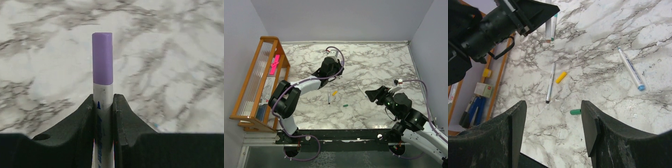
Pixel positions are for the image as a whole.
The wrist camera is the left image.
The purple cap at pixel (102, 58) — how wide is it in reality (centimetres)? That'd be about 1.2 centimetres.
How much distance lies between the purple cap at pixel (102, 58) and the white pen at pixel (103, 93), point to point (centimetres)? Estimated: 2.0 centimetres.
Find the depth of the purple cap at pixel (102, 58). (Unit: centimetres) About 11.8 centimetres.
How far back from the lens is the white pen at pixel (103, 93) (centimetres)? I'd estimate 11.9 centimetres.
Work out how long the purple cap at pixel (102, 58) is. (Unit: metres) Estimated 0.031 metres.
